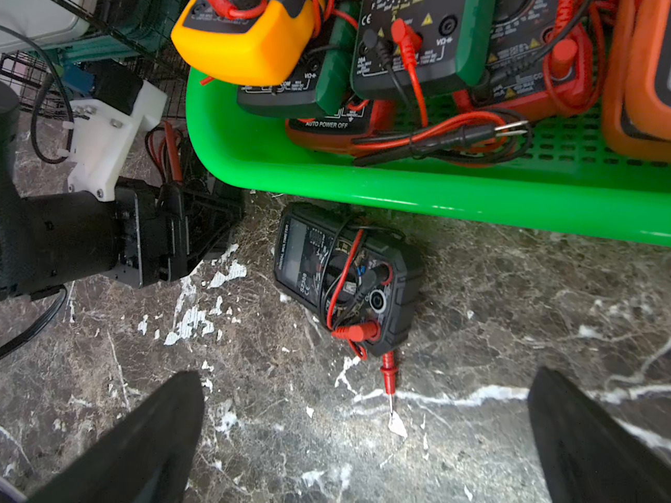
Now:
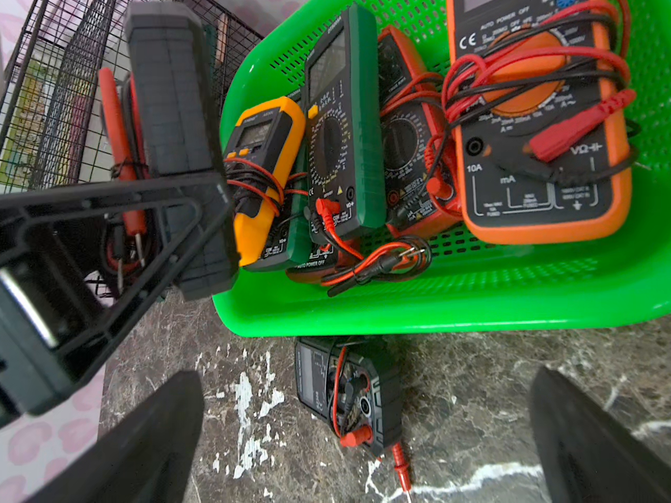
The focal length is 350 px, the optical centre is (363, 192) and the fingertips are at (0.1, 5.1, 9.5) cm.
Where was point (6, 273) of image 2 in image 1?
out of view
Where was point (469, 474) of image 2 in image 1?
[469, 390]
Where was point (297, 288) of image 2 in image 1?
[295, 151]
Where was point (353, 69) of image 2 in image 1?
out of view
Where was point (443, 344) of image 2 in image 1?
[471, 255]
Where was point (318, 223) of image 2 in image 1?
[378, 61]
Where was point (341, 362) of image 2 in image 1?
[355, 246]
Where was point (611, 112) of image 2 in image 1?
out of view
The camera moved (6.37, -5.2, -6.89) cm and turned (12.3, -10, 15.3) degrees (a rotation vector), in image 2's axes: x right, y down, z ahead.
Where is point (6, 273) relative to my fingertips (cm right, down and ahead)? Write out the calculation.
In image 1: out of view, so can't triangulate
Depth ≈ 10.9 cm
Right of the camera = (x − centre x) × depth ÷ focal length = (6 − 363) × 10.9 ÷ 350 = -11.1 cm
Down from the camera = (y − centre y) × depth ÷ focal length = (273 − 192) × 10.9 ÷ 350 = 2.5 cm
From the fingertips = (right, down, depth) − fingertips = (-11.1, 2.5, 10.9) − (0.1, 5.1, 9.5) = (-11.2, -2.6, 1.4) cm
Between the fingers? no
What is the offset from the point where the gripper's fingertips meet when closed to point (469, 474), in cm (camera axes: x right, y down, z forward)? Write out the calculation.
In image 1: (469, 390)
Lens distortion: small
Without the rotation = (469, 390) rotated by (-12.3, 10, -15.3) degrees = (640, 474)
Disparity in x = 640 − 469 = 171 px
Pixels from centre = 640 − 363 = 277 px
Depth = (focal length × move right − pixels from centre × move ahead) ÷ disparity = (350 × 6.37 − 277 × (-6.89)) ÷ 171 = (2229.5 − (-1908.53)) ÷ 171 = 4138.03 ÷ 171 = 24.2 cm
Right of the camera ≈ 7.3 cm
Down from the camera ≈ 18.2 cm
From the fingertips = (right, down, depth) − fingertips = (7.3, 18.2, 24.2) − (0.1, 5.1, 9.5) = (7.2, 13.1, 14.7) cm
Between the fingers? no
